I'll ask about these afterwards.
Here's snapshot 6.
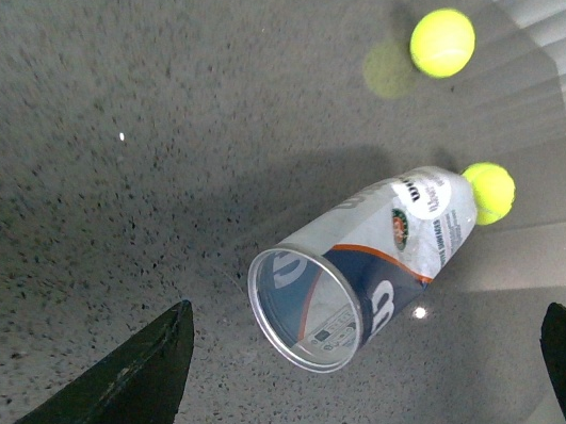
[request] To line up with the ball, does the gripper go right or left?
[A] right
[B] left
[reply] [A] right
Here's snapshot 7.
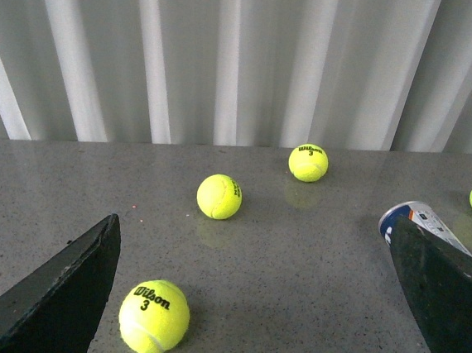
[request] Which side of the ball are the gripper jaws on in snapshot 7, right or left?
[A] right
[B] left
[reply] [A] right
